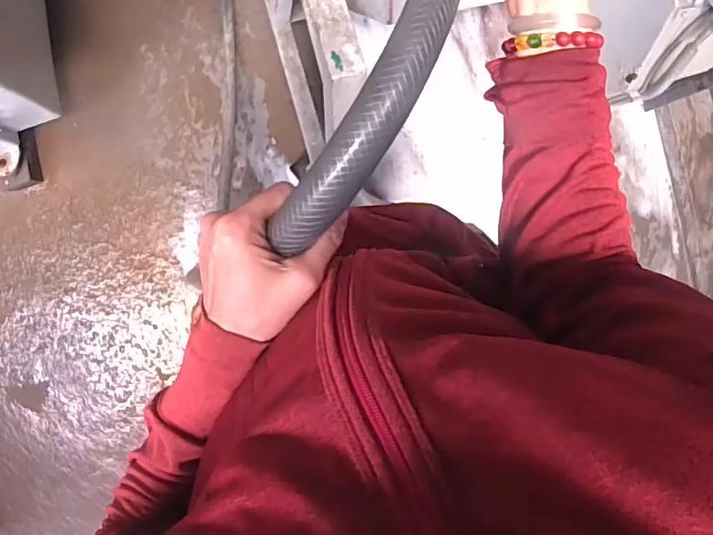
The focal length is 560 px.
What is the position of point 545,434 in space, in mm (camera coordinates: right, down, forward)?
(70, 64, 196)

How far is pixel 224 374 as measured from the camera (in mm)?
328

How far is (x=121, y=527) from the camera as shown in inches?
12.85

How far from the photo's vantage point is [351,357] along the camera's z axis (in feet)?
0.803

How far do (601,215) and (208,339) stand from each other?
9.82 inches

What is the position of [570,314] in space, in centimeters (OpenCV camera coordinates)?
(12.3, 2.9, 30.8)

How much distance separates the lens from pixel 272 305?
31.5 cm

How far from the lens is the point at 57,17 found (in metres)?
1.237

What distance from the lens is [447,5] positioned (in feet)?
0.894

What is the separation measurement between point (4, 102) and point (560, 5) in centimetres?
100.3

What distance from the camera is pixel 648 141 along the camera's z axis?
4.772 feet

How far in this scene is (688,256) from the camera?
4.952 feet

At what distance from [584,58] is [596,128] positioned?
4.5 centimetres

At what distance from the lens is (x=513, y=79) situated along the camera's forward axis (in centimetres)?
33.8

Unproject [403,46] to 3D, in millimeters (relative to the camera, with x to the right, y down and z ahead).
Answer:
(25, -111, 268)

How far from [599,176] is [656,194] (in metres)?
1.386
